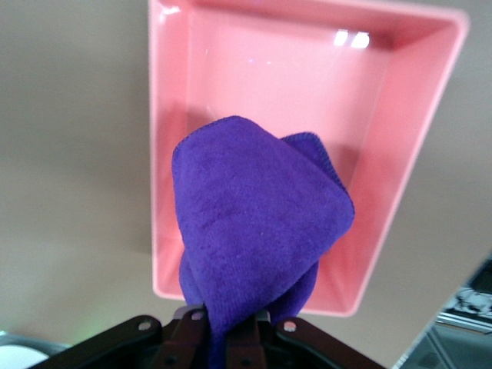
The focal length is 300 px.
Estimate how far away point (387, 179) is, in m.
0.309
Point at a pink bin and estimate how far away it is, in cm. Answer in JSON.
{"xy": [400, 184], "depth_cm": 28.3}
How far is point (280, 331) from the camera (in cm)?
10.7
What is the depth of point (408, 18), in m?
0.233
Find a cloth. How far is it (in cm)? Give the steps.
Position in the image: (254, 223)
Endpoints: (184, 245), (342, 234)
Size in the image = sqrt((342 - 184)^2 + (245 - 234)^2) = 158 px
Physical size: about 9.2 cm
Distance from the camera = focal length * physical size / size in the image = 300 * 9.2 / 158 = 17.5 cm
